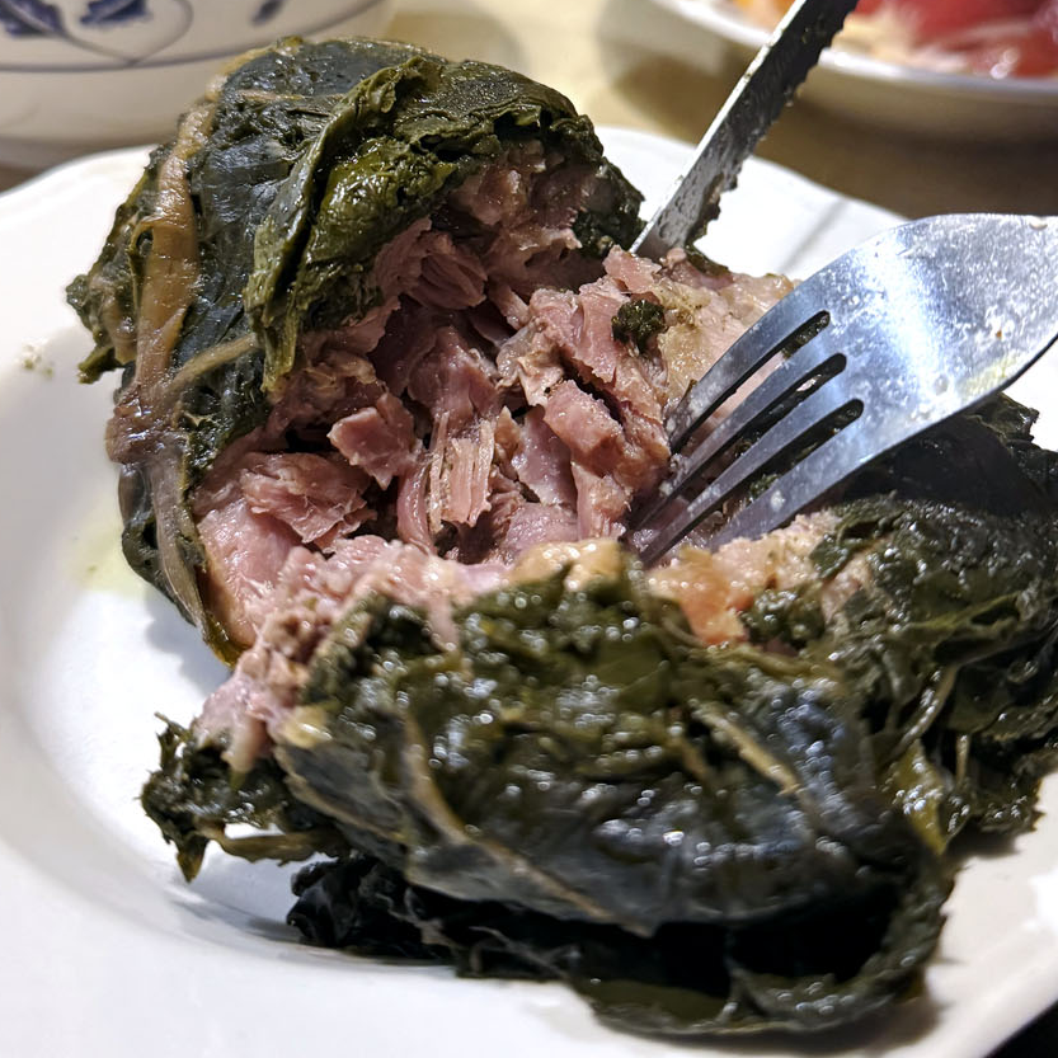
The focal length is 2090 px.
Not the length, the width: how wide is the shredded pork meat (millimetres)? Return JSON.
Answer:
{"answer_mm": 102}
between the shredded pork meat and the dark green leaf wrap at 691,760 which is further from camera
Return JSON.
Answer:
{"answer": "shredded pork meat"}
